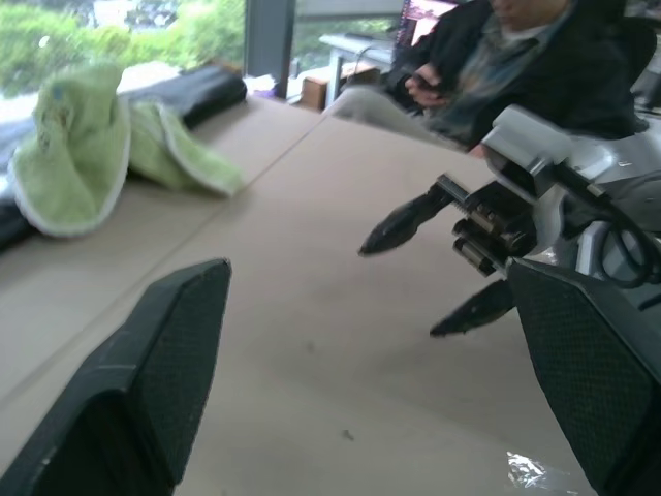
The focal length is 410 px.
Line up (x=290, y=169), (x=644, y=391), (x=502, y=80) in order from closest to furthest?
(x=644, y=391)
(x=290, y=169)
(x=502, y=80)

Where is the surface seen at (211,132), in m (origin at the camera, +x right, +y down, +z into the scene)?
(-0.176, -0.172, 0.598)

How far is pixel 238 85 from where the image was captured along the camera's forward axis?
687 mm

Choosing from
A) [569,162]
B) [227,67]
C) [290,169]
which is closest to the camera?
[569,162]

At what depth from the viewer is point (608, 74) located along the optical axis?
2.847ft

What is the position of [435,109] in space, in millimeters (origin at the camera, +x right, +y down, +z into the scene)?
(268, -362, 1043)

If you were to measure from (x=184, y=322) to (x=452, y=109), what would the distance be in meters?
1.071

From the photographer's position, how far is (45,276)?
0.331 meters

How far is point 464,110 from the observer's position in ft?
3.295

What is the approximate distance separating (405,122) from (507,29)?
0.386m

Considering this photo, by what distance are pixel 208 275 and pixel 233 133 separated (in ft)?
1.861

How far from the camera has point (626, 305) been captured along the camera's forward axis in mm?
69

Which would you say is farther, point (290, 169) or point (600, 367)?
point (290, 169)

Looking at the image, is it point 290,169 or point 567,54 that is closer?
point 290,169

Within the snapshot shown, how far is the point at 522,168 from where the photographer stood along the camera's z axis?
0.229 metres

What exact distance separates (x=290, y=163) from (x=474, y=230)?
13.20 inches

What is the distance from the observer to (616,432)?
0.210 feet

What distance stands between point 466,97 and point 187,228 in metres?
0.845

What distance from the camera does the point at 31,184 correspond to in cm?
35.5

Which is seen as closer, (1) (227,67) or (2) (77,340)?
(2) (77,340)

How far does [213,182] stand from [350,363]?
10.36 inches

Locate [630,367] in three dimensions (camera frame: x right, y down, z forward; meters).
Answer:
(0.046, 0.018, 0.061)

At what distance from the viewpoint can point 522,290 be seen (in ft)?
0.303
